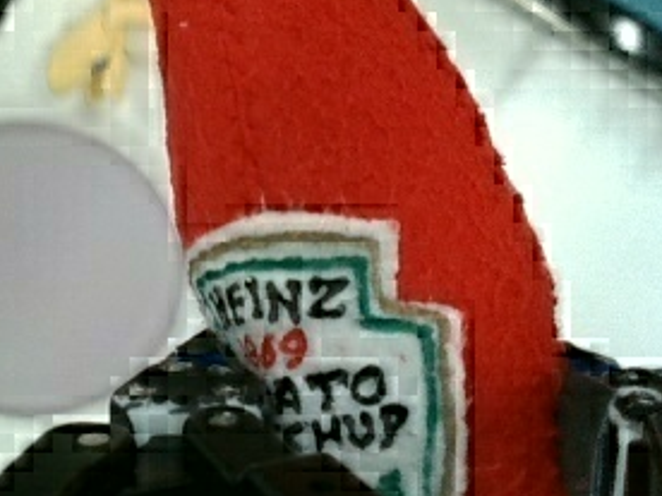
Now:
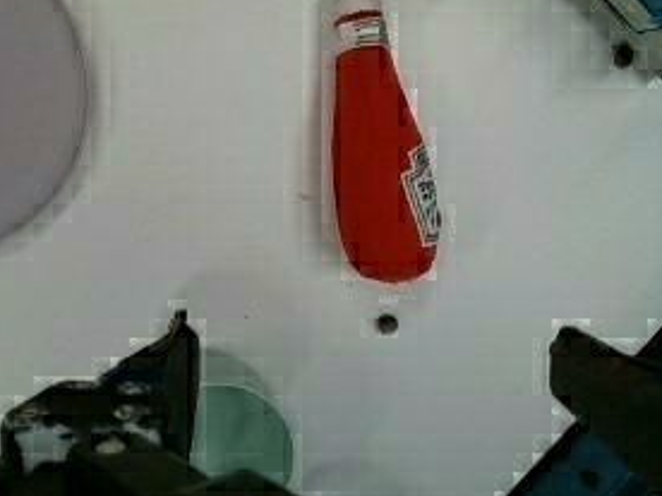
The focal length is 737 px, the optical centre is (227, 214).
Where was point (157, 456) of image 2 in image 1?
on the gripper
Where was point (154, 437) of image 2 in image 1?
on the gripper
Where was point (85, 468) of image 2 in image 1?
on the gripper
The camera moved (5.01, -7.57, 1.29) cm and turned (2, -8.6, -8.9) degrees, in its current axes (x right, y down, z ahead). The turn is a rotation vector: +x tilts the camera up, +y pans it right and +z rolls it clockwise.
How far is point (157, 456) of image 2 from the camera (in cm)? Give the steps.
Match in image 1: it moves with the camera, so can't triangulate
Estimated depth: about 9.9 cm
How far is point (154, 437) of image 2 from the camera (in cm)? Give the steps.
Match in image 1: it moves with the camera, so can't triangulate
Estimated depth: about 10.8 cm
